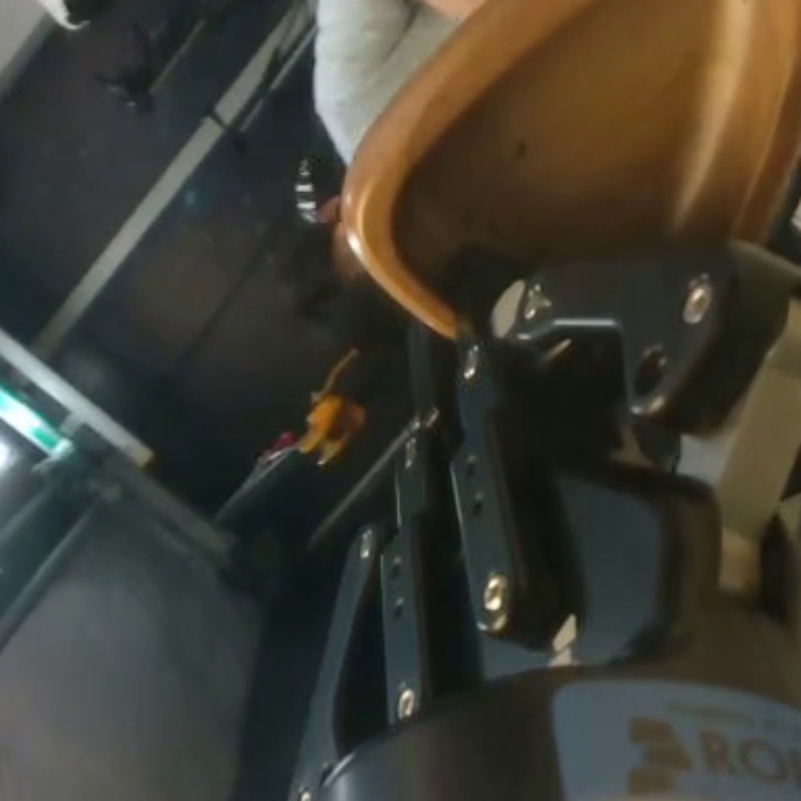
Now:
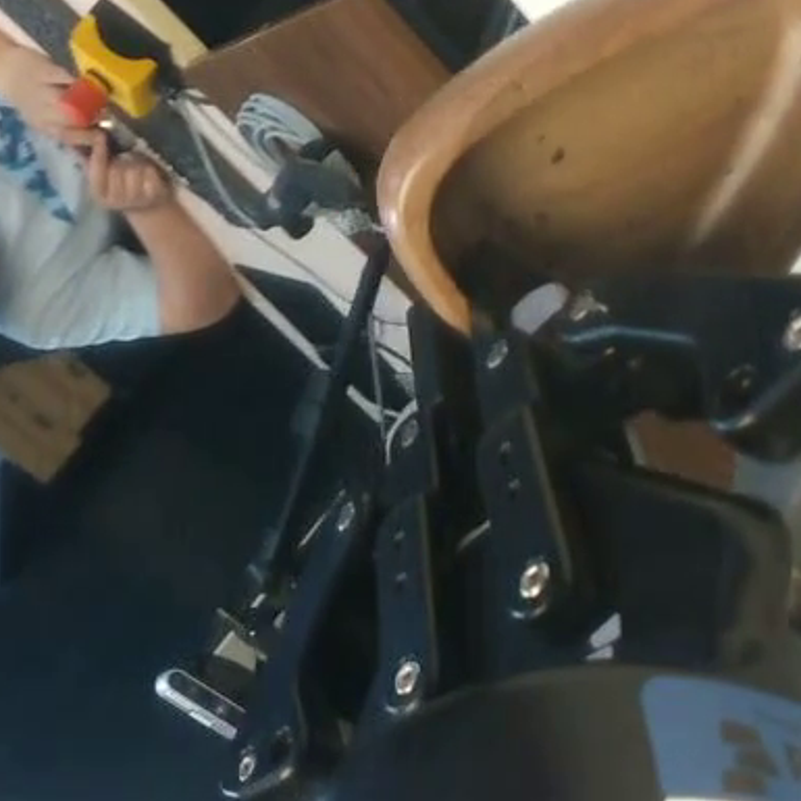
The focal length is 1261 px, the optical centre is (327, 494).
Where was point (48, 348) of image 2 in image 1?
hidden
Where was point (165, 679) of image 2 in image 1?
hidden
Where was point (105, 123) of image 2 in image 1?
hidden
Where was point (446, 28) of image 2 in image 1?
out of view
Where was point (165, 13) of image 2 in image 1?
out of view
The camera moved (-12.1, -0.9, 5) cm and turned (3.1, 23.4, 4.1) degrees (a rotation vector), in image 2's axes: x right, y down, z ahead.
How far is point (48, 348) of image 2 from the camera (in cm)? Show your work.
In image 1: hidden, so can't triangulate
Depth by eye ≈ 189.1 cm
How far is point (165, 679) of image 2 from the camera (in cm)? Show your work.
In image 1: hidden, so can't triangulate
Depth by eye ≈ 104.9 cm
